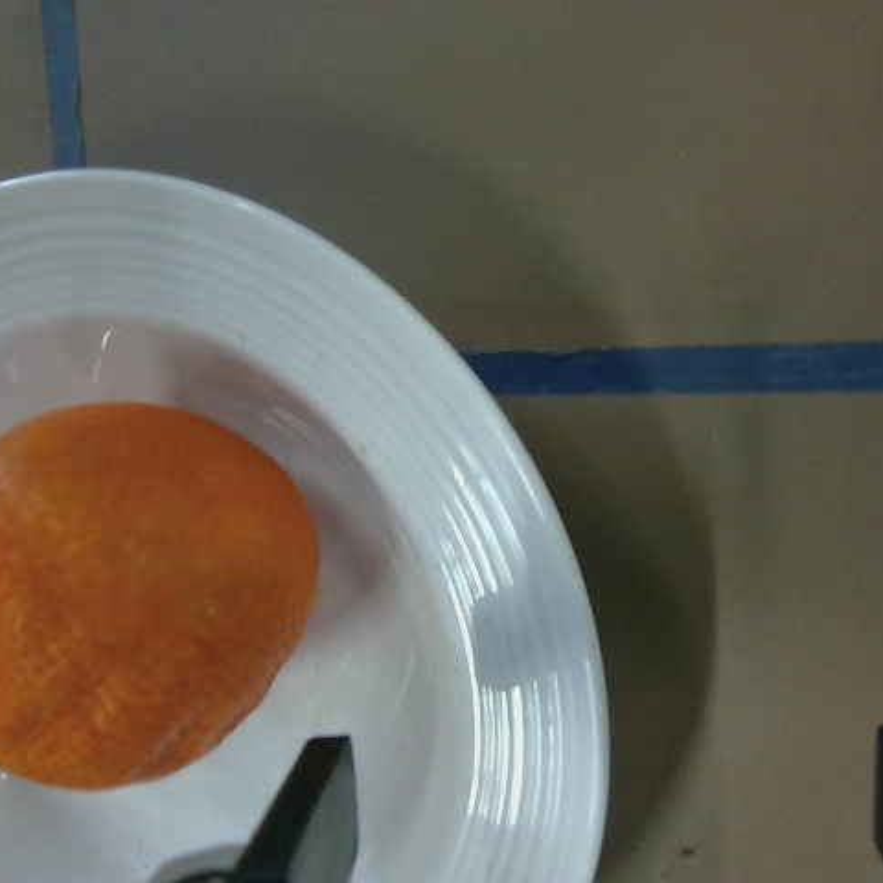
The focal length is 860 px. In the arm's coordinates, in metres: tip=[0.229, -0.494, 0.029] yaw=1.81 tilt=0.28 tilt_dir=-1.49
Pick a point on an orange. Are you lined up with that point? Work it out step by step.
Orange: at (135, 547)
Going straight down, the gripper lands at: (611, 744)
Gap right in the image ~ -0.081 m
Gap up in the image ~ 0.041 m
Image right, in the arm's axes = (cos(yaw), sin(yaw)) = (cos(1.81), sin(1.81)) = (-0.237, 0.972)
Image up, in the arm's axes = (-sin(yaw), cos(yaw)) = (-0.972, -0.237)
Move = gap right * image right + gap up * image up = -0.081 * (-0.237, 0.972) + 0.041 * (-0.972, -0.237) = (-0.021, -0.088) m
New position = tip + move = (0.229, -0.494) + (-0.021, -0.088) = (0.208, -0.582) m
Distance to move = sqrt((-0.021)**2 + (-0.088)**2) = 0.090 m
Lined up (within 0.02 m)? 0.090 >= 0.02, so no
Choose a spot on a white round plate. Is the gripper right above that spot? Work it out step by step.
White round plate: at (107, 284)
Going straight down, the gripper lands at: (611, 744)
Gap right in the image ~ -0.105 m
Gap up in the image ~ 0.093 m
Image right, in the arm's axes = (cos(yaw), sin(yaw)) = (cos(1.81), sin(1.81)) = (-0.237, 0.972)
Image up, in the arm's axes = (-sin(yaw), cos(yaw)) = (-0.972, -0.237)
Move = gap right * image right + gap up * image up = -0.105 * (-0.237, 0.972) + 0.093 * (-0.972, -0.237) = (-0.066, -0.124) m
New position = tip + move = (0.229, -0.494) + (-0.066, -0.124) = (0.163, -0.618) m
Distance to move = sqrt((-0.066)**2 + (-0.124)**2) = 0.140 m
Lined up (within 0.02 m)? 0.140 >= 0.02, so no
